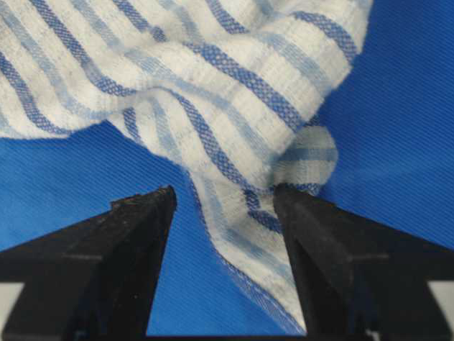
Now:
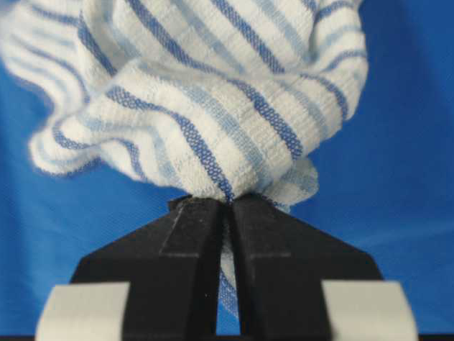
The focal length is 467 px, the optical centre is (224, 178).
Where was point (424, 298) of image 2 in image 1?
[451, 238]
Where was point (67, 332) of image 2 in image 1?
out of view
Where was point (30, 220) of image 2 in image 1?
out of view
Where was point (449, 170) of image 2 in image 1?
out of view
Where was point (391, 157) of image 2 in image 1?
[417, 63]
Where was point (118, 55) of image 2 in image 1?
out of view
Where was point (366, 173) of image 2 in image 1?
[384, 82]
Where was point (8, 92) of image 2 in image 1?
out of view
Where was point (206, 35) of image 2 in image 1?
out of view
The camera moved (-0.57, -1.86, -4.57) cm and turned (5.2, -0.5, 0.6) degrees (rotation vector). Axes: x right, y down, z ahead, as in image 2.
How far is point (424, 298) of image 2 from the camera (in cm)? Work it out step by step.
In image 1: (451, 238)
Lens distortion: small
With the camera's turn undone = (451, 238) rotated by (-5.2, 0.5, -0.6) degrees = (461, 280)
Parallax in x = 461 - 424 = 37 px
Pixels from centre = 461 - 224 = 237 px
Depth = (focal length · move right - pixels from centre · move ahead) / parallax = (467 · (-0.57) - 237 · (-4.57)) / 37 = (-266.19 - (-1083.09)) / 37 = 816.9 / 37 = 22.1 cm
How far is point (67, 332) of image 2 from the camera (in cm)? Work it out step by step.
In image 1: out of view, so can't triangulate
Depth ≈ 6.5 cm
